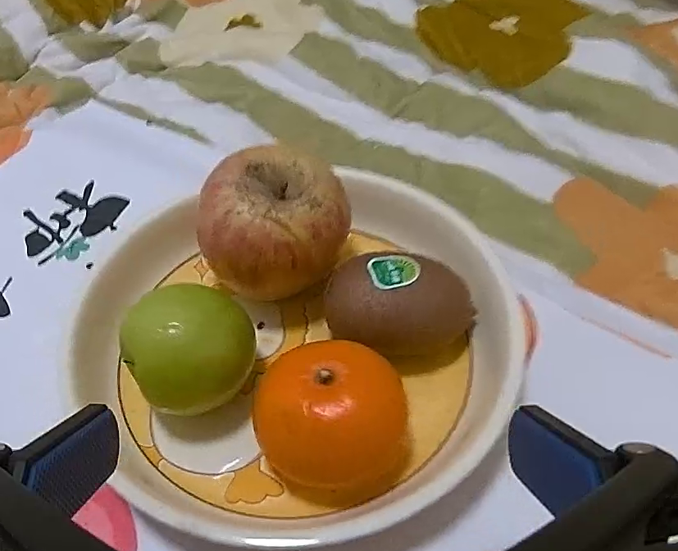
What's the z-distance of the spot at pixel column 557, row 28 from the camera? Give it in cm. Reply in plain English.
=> About 77.0 centimetres.
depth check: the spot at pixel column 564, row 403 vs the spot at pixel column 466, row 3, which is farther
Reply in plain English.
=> The spot at pixel column 466, row 3 sits farther back.
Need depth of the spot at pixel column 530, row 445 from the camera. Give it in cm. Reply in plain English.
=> 12.4 centimetres.
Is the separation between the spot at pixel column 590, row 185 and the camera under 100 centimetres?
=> Yes
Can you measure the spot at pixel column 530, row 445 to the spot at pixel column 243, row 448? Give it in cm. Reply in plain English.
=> Around 15.0 centimetres, point to point.
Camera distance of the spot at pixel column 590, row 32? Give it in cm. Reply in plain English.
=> Looks like 74.0 centimetres.
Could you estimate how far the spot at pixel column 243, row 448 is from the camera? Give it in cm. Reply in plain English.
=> 24.5 centimetres, roughly.
